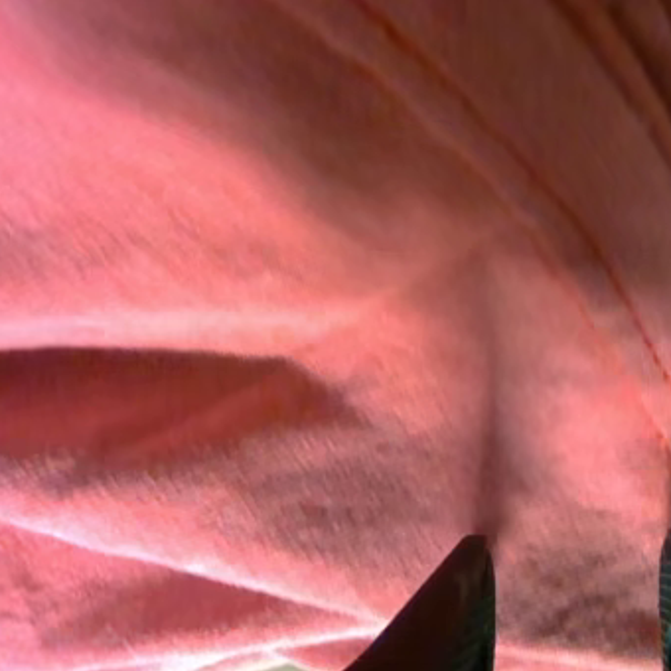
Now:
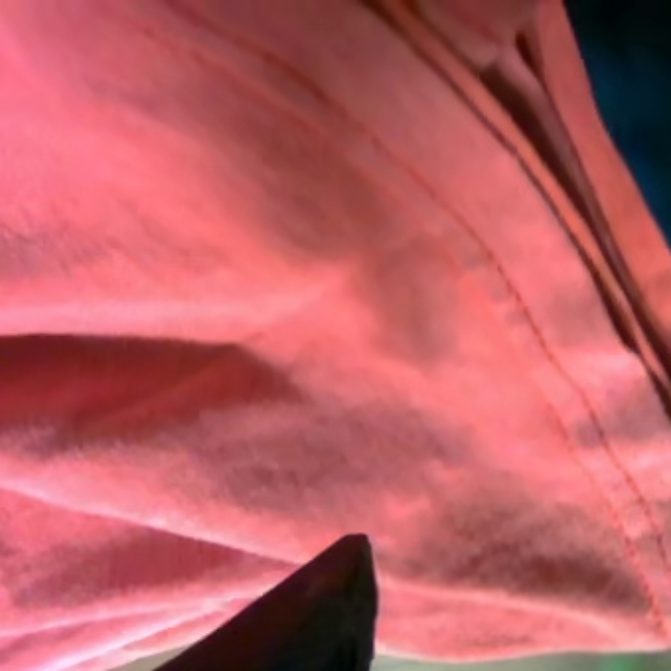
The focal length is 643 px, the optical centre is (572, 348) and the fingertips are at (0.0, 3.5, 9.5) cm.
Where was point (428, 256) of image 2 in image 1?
[519, 253]
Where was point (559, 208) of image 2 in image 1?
out of view
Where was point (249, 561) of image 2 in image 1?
[300, 608]
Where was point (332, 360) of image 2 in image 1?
[395, 377]
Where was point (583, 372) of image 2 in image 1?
out of view
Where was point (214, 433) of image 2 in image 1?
[257, 464]
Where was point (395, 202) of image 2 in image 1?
[482, 183]
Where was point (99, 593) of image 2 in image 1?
[132, 637]
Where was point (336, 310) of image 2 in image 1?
[401, 318]
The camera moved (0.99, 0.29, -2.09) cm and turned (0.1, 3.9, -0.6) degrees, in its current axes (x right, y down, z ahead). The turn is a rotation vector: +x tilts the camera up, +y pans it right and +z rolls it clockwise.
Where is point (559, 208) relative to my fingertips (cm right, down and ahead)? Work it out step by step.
Match in image 1: out of view, so can't triangulate
Depth ≈ 9.7 cm
Right of the camera = (x - centre x) * depth / focal length = (559 - 572) * 9.7 / 643 = -0.2 cm
Down from the camera = (y - centre y) * depth / focal length = (208 - 348) * 9.7 / 643 = -2.1 cm
Offset = (right, down, depth) - fingertips = (-0.2, -2.1, 9.7) - (0.0, 3.5, 9.5) = (-0.2, -5.6, 0.2) cm
If I closed now, would that point be between the fingertips? no
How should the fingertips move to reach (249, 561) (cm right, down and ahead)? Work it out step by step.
Match in image 1: (300, 608)
Lens distortion: small
With the camera's turn undone = (300, 608) rotated by (-0.1, -3.9, 0.6) degrees = (244, 615)
Shift in y = 615 - 561 = 54 px
Pixels from centre = 615 - 348 = 267 px
Depth = (focal length * move down - pixels from centre * move ahead) / shift = (643 * 0.29 - 267 * (-2.09)) / 54 = (186.47 - (-558.03)) / 54 = 744.5 / 54 = 13.8 cm
Right of the camera = (x - centre x) * depth / focal length = (249 - 572) * 13.8 / 643 = -6.9 cm
Down from the camera = (y - centre y) * depth / focal length = (561 - 348) * 13.8 / 643 = 4.6 cm
Offset = (right, down, depth) - fingertips = (-6.9, 4.6, 13.8) - (0.0, 3.5, 9.5) = (-6.9, 1.1, 4.3) cm
If I closed now, would that point be between the fingertips? no
